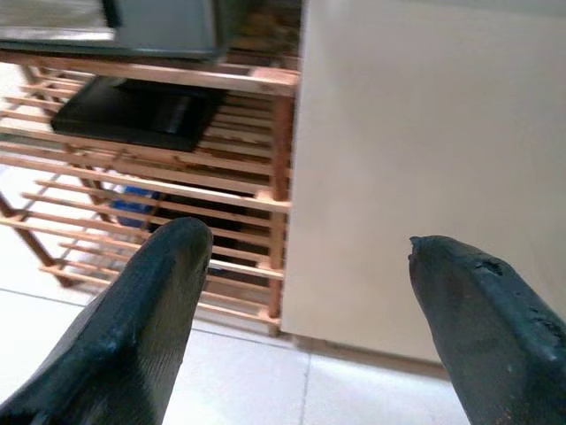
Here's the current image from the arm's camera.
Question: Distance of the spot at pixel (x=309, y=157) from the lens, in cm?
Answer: 39.9 cm from the camera.

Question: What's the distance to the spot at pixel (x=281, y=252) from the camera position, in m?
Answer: It's 0.581 m away.

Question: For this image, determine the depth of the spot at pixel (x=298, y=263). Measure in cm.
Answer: Around 55.7 cm.

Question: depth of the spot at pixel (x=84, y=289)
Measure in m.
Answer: Close to 0.907 m.

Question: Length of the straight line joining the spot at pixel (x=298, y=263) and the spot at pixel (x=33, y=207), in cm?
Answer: 97.8 cm or so.

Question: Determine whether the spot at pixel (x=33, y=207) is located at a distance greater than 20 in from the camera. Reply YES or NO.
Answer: YES

